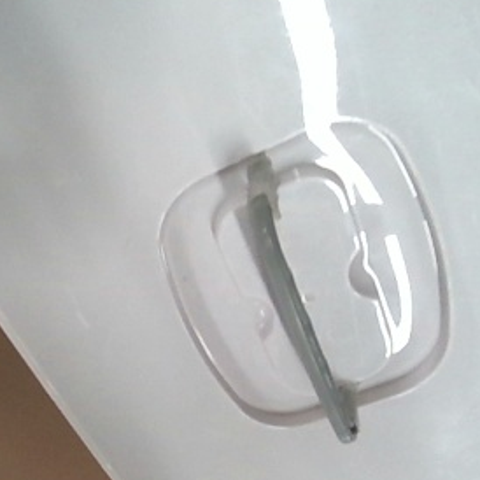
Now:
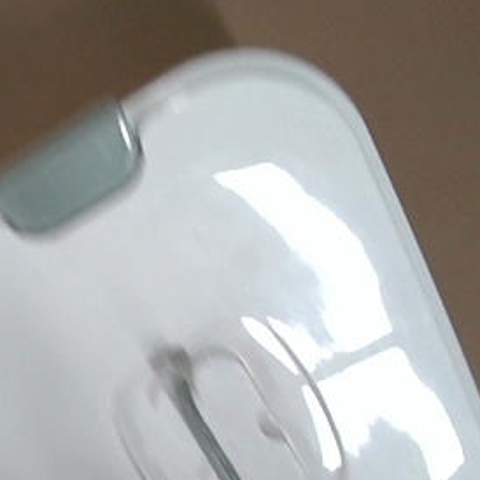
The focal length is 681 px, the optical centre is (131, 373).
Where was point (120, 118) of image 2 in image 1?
out of view
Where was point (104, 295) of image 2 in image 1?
[169, 63]
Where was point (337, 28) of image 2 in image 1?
out of view
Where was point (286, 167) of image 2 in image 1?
out of view
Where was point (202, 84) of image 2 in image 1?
out of view
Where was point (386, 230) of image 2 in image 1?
out of view
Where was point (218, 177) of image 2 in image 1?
out of view
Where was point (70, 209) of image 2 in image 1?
out of view
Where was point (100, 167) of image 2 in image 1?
out of view
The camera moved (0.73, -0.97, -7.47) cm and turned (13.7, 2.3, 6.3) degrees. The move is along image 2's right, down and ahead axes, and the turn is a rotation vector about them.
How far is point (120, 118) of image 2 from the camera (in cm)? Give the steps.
Match in image 1: out of view, so can't triangulate
Estimated depth ≈ 27.1 cm
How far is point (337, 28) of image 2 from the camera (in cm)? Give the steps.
Match in image 1: out of view, so can't triangulate
Estimated depth ≈ 40.4 cm
